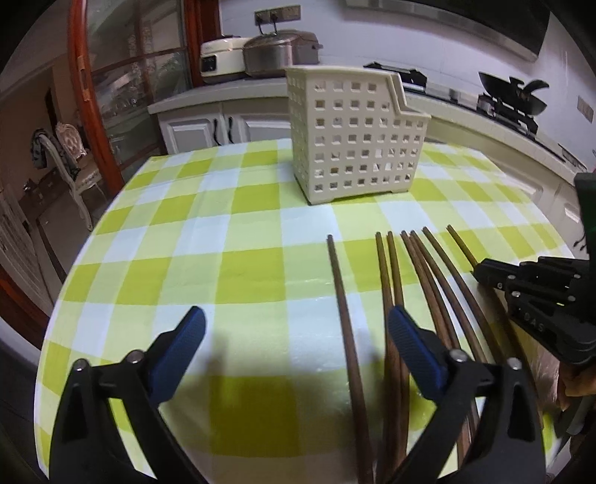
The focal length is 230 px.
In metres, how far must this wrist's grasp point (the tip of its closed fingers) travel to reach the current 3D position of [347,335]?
0.050

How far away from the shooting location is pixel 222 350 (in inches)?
5.69

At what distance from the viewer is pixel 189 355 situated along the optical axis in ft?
0.290

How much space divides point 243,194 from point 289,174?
7.4 centimetres

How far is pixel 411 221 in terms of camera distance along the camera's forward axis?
0.232 meters

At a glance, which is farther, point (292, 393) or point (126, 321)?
point (126, 321)

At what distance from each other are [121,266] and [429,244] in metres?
0.333

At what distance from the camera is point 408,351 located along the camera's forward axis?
0.086 meters

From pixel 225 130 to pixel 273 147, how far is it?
438 millimetres

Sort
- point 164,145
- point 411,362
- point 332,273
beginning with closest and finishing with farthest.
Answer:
point 411,362 → point 332,273 → point 164,145

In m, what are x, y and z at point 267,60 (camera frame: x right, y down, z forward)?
(-0.106, -0.663, 0.625)

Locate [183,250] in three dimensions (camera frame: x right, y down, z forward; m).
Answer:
(-0.115, 0.006, 0.214)

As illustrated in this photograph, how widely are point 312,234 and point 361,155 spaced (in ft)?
0.319

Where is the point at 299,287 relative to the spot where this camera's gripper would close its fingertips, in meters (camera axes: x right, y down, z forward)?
(0.002, -0.001, 0.050)

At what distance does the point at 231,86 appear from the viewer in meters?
0.589

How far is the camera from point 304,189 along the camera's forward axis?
0.258m

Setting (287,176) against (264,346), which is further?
(287,176)

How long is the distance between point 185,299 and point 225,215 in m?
0.112

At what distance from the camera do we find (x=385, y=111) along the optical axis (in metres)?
0.186

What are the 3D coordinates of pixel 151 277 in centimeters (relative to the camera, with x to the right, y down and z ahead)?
(-14.3, 3.1, 19.1)

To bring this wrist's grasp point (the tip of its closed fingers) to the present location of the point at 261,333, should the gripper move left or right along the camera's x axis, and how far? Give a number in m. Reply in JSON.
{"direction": "left", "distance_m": 0.025}

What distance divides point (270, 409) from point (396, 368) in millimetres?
87

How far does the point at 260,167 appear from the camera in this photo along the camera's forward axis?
1.074 feet

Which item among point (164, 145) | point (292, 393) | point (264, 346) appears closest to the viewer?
point (292, 393)

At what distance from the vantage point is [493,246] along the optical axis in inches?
7.90

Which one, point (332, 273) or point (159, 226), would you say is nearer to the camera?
point (332, 273)

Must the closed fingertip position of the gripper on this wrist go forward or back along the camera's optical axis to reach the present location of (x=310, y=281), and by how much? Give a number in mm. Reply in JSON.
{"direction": "forward", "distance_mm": 54}
